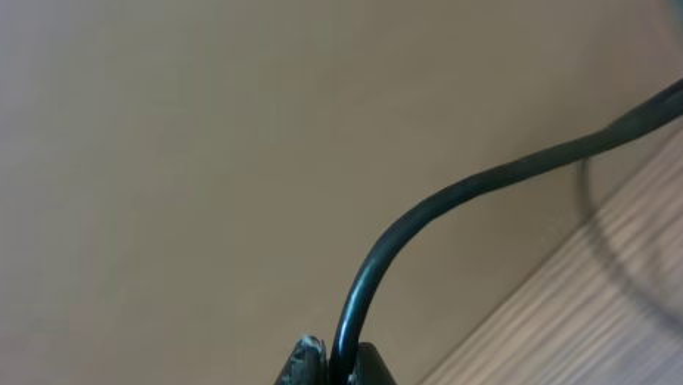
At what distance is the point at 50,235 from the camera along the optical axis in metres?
0.243

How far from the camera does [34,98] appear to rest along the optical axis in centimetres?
21.5

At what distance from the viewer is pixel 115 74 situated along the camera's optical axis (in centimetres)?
22.1

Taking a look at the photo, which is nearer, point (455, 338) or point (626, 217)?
point (626, 217)

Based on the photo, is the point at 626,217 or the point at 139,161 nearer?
the point at 139,161

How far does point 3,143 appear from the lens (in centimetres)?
21.9

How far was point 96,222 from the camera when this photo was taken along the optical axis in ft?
0.814

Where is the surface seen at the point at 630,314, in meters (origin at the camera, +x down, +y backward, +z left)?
(0.077, -0.297, -0.182)

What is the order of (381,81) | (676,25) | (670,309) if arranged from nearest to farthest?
(381,81), (670,309), (676,25)

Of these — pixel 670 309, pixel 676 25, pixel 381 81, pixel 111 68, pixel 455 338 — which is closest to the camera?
pixel 111 68

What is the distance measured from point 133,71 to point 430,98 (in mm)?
157

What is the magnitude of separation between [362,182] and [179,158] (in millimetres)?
104

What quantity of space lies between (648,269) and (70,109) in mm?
345

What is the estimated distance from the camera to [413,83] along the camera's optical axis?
0.268m

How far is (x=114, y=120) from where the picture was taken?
0.229 m

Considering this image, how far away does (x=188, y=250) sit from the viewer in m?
0.271

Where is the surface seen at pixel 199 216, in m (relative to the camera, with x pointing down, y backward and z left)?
(0.013, -0.264, 0.078)

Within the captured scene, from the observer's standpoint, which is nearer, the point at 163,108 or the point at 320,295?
the point at 163,108

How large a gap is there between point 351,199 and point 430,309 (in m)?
0.114

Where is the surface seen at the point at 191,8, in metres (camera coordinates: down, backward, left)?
(-0.083, -0.216, 0.068)

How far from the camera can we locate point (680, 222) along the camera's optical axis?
1.001 ft

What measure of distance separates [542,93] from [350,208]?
140mm
